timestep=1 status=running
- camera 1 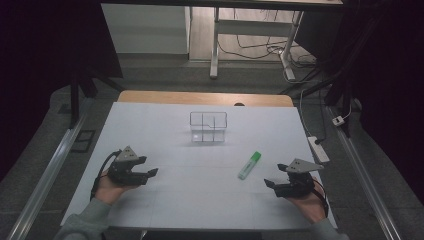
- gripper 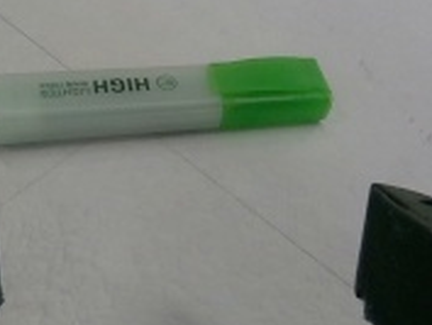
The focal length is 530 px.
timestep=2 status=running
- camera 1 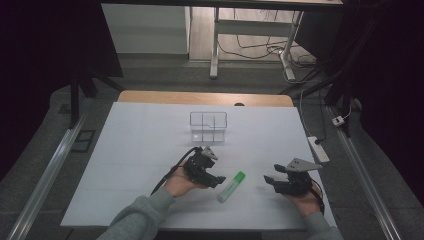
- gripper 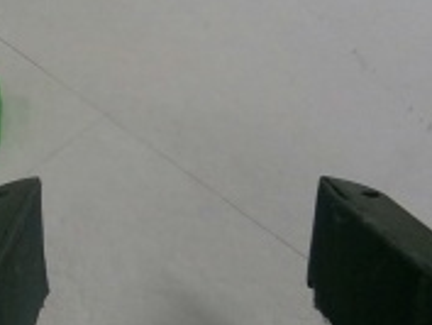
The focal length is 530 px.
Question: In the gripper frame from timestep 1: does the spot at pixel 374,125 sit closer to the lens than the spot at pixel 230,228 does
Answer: No.

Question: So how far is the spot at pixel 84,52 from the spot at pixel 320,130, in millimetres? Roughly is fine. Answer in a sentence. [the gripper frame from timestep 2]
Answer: The actual distance between the spot at pixel 84,52 and the spot at pixel 320,130 is close to 89 millimetres.

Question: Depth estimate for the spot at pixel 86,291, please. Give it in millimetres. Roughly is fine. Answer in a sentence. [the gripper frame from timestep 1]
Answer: Seen from the camera, the spot at pixel 86,291 lies at a depth of 147 millimetres.

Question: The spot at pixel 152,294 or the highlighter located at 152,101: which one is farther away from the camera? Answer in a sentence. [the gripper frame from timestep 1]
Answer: From the camera's viewpoint, the farther of the spot at pixel 152,294 and the highlighter located at 152,101 is the highlighter located at 152,101.

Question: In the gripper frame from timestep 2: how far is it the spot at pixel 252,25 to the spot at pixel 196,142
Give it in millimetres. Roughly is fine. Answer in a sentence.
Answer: The real-world distance between the spot at pixel 252,25 and the spot at pixel 196,142 is approximately 66 millimetres.

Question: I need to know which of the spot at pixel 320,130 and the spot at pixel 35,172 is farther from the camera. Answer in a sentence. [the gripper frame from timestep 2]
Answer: Seen from the camera, of the spot at pixel 320,130 and the spot at pixel 35,172 the further one is the spot at pixel 320,130.

